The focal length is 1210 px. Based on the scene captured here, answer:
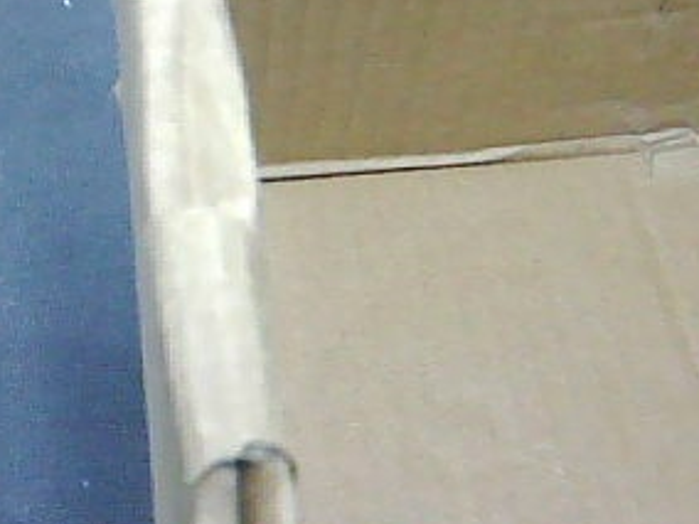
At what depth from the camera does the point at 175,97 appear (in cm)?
10.5

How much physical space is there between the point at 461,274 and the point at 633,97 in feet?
0.24

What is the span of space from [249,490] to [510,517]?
0.21m

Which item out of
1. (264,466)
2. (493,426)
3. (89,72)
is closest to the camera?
(264,466)

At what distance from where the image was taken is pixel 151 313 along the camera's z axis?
103 millimetres

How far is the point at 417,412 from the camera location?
1.004ft

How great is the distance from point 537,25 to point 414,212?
0.203ft

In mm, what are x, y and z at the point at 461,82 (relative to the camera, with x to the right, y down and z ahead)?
(30, -48, 325)

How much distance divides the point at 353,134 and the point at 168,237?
9.39 inches

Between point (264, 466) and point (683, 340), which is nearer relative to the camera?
point (264, 466)

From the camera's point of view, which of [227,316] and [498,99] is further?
[498,99]

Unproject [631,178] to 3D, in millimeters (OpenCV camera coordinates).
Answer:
(82, -24, 353)

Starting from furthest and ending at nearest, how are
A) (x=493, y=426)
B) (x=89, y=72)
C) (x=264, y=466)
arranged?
(x=89, y=72) → (x=493, y=426) → (x=264, y=466)

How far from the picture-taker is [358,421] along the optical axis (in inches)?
11.94

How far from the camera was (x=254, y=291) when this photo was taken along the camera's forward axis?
10.2 centimetres

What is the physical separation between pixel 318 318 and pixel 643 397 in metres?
0.09

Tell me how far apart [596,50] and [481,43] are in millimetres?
34

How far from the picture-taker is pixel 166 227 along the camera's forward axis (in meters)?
0.10

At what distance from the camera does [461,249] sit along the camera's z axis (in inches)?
13.15

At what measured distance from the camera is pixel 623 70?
1.089 ft

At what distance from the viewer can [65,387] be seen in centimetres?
58.8

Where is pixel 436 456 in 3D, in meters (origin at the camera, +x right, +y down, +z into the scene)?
(0.022, 0.048, 0.300)

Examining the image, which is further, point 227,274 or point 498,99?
point 498,99
